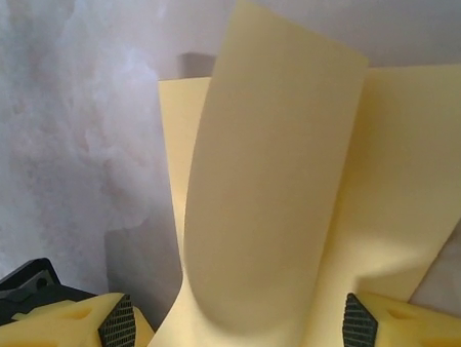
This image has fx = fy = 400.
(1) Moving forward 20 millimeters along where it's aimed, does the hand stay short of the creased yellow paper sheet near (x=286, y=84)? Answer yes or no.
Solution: No
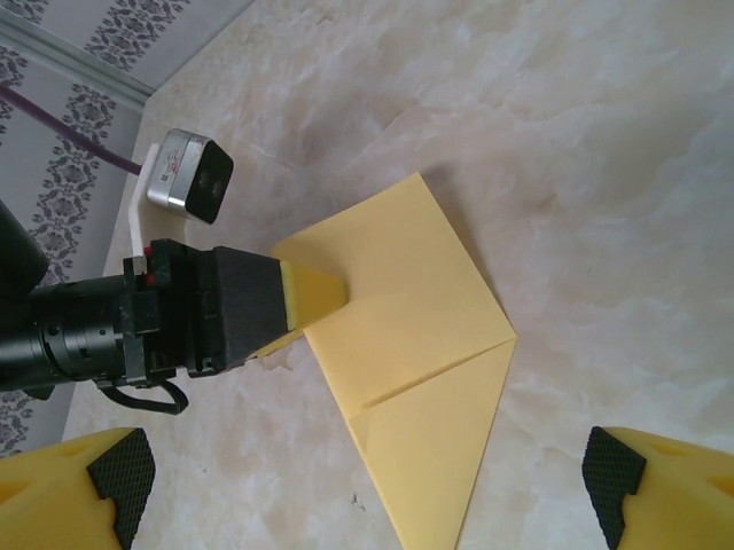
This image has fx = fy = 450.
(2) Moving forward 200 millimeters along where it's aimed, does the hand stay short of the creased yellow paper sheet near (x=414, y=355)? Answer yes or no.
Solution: No
